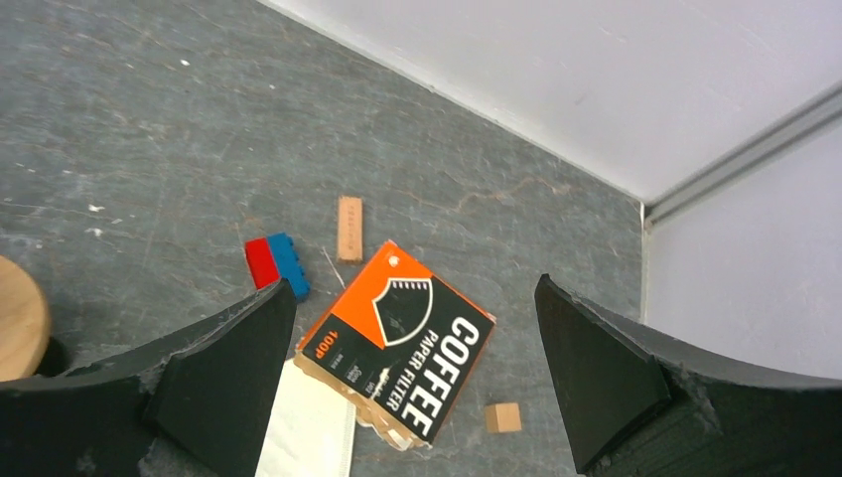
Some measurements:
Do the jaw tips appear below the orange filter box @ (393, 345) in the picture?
No.
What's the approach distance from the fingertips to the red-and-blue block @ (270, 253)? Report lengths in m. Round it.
0.16 m.
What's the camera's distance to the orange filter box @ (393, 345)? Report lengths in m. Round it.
0.37 m.
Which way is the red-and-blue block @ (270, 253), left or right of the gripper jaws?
Left.
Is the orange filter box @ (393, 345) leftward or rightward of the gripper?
Left.
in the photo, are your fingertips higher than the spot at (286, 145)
No.
